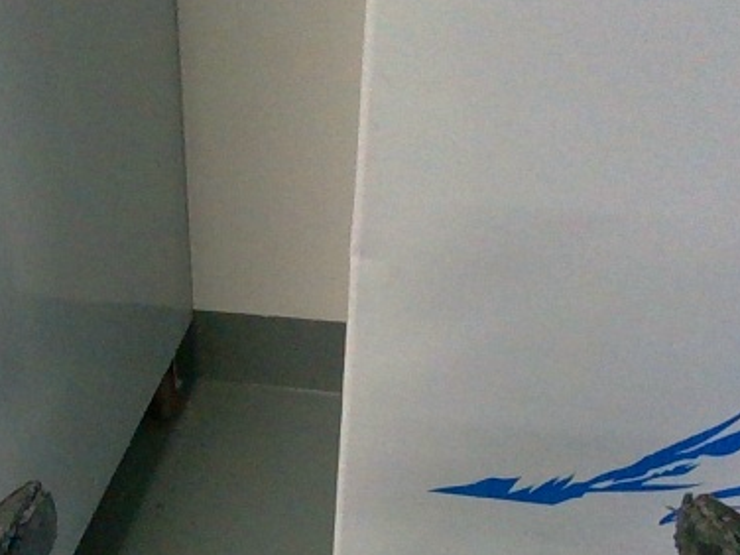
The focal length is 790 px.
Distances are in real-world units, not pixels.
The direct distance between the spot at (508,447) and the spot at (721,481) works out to seven centimetres.
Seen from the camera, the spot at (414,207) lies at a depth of twenty-three centimetres.
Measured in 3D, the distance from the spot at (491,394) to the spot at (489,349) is two centimetres.
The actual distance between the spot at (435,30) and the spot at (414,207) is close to five centimetres.
